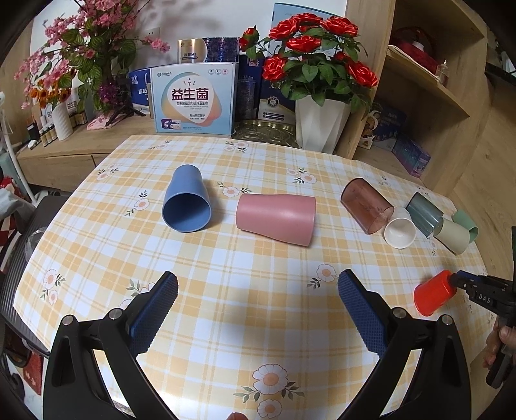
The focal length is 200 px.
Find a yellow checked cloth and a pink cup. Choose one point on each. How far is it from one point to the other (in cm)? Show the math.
Yellow checked cloth: pixel (258, 336), depth ≈ 19.8 cm
Pink cup: pixel (285, 217), depth ≈ 25.5 cm
Gap across the image ≈ 13.9 cm
Depth gap = 25.5 - 19.8 = 5.7 cm
Total distance = √(gap across the image² + depth gap²) = √(13.9² + 5.7²) = 15.0 cm
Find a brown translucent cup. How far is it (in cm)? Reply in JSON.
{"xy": [366, 204], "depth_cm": 31.1}
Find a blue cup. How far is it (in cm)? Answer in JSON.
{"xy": [187, 209], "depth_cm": 30.8}
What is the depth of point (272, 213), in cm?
26.0
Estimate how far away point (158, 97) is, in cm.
49.3
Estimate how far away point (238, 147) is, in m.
0.487
